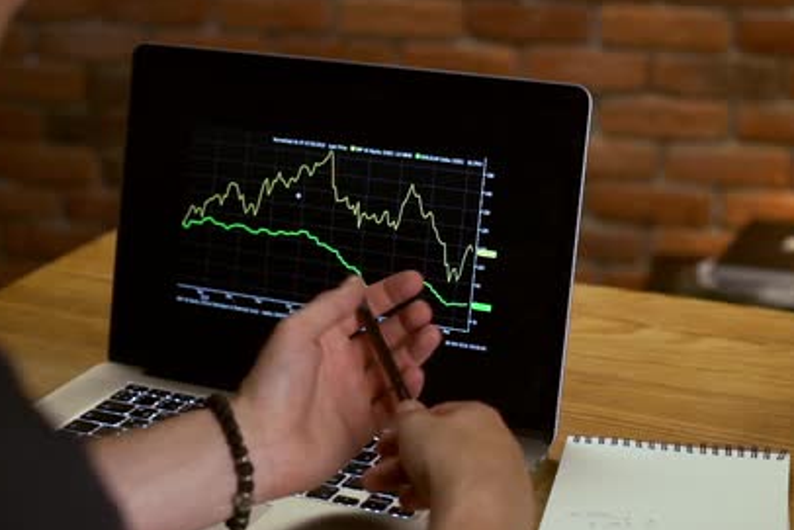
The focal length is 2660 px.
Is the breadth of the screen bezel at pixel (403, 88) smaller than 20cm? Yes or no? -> no
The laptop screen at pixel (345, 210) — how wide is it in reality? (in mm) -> 313mm
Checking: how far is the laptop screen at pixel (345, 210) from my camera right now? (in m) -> 1.842m
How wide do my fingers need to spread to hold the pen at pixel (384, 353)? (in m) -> 0.008m
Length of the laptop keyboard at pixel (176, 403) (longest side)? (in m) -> 0.237m
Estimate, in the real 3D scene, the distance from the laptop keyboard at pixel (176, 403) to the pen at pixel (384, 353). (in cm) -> 20.1cm
